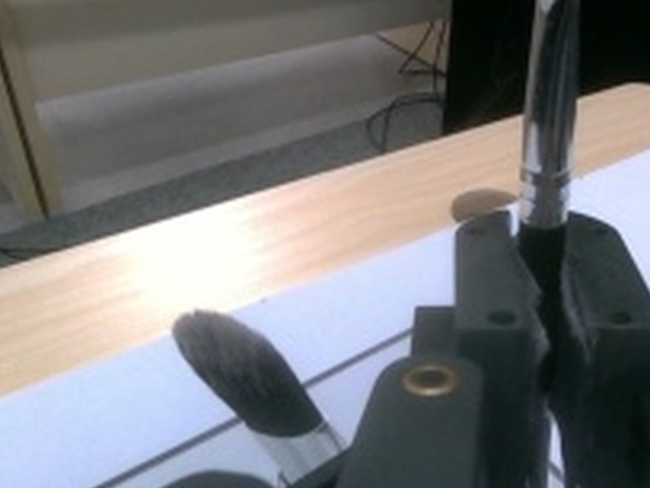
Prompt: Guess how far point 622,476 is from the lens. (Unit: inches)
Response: That's 3.0 in.

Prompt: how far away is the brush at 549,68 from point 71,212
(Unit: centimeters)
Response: Estimated: 154.7 cm.

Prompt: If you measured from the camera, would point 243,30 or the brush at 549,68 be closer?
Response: Looks like the brush at 549,68.

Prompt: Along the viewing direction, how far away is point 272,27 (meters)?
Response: Approximately 1.498 m.

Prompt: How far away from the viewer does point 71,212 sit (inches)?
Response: About 60.4 in.

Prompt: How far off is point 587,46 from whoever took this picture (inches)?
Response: 49.8 in from the camera.

